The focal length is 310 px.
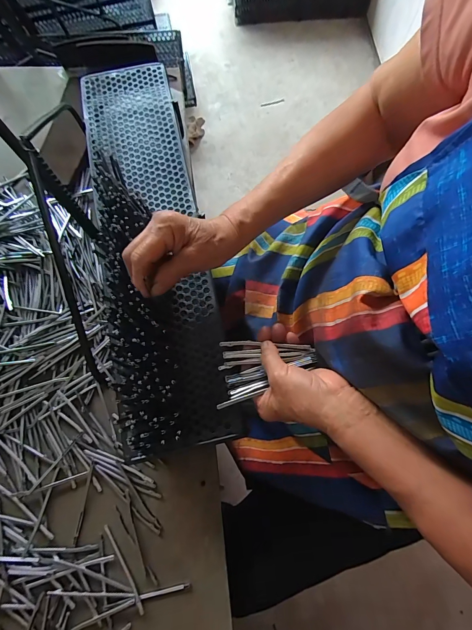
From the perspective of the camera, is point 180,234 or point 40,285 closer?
point 180,234

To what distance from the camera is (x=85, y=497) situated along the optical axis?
0.411m

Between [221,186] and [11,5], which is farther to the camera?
[221,186]

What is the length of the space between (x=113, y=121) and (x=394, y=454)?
592mm

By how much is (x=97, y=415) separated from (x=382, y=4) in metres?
1.815

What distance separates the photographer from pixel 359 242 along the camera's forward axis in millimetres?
302

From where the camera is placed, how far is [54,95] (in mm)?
608

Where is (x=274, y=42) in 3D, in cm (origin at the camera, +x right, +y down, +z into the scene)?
(17.2, -122.8, 138.4)

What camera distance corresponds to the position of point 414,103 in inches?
10.56

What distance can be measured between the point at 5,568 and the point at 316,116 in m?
1.567

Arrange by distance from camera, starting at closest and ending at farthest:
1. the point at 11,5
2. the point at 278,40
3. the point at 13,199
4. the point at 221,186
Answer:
the point at 13,199 → the point at 11,5 → the point at 221,186 → the point at 278,40

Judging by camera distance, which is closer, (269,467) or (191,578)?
(191,578)

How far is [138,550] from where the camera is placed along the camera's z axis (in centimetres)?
39.3

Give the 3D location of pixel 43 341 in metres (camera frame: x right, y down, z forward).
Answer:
(-0.287, 0.040, 0.459)

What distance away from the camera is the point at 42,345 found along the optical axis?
0.459 meters

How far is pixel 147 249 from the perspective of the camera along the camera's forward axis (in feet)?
0.960

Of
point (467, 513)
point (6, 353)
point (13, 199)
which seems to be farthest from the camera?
point (13, 199)

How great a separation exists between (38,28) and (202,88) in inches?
25.92

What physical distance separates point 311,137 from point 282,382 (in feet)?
0.834

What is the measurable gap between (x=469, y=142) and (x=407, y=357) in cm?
15.1

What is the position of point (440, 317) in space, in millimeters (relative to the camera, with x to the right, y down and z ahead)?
(113, 1, 169)

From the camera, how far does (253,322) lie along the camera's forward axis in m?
0.460

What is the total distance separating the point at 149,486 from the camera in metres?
0.411
